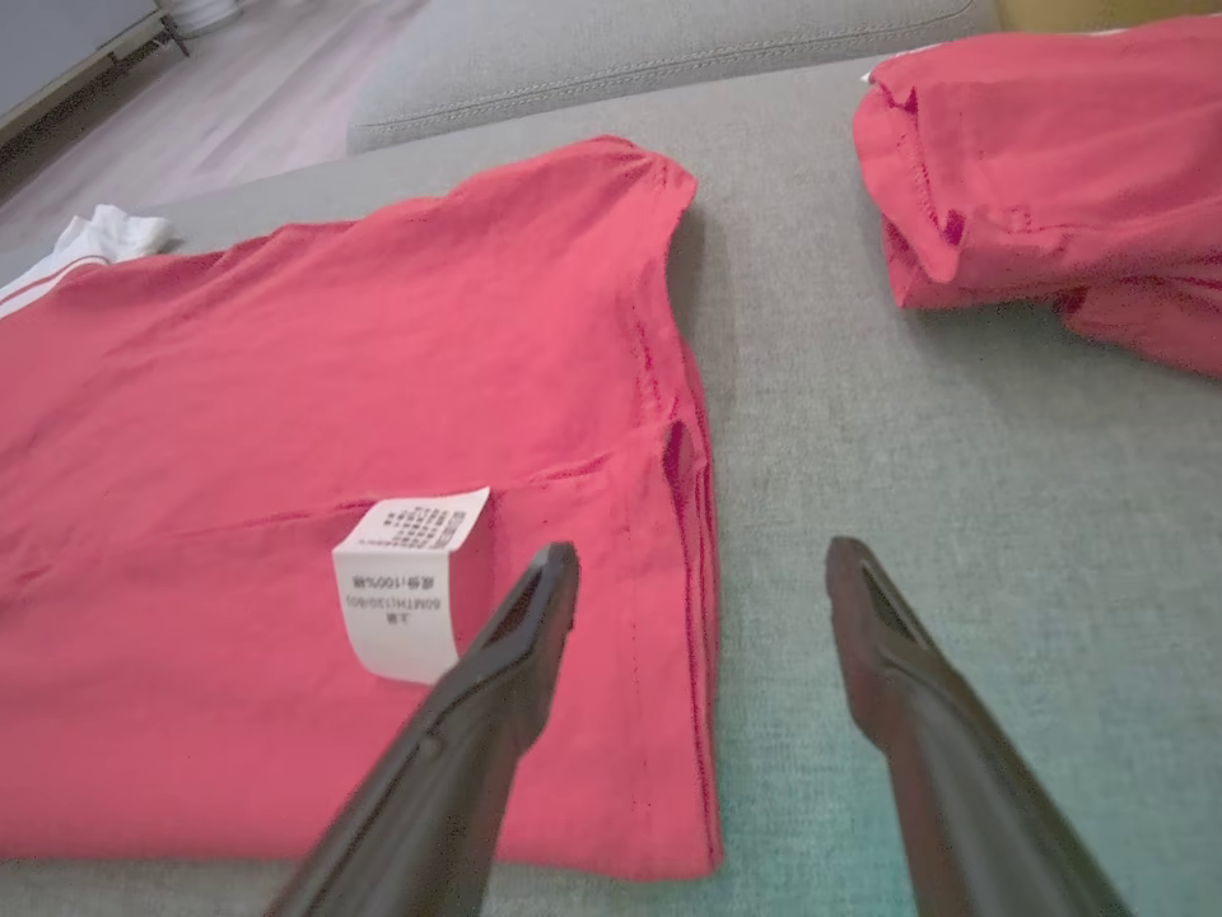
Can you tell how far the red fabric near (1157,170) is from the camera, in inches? 5.9 in
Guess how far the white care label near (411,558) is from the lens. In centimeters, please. 13.3 cm
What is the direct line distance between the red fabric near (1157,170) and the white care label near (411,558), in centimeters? 19.7 cm
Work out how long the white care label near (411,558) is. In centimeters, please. 4.4 cm
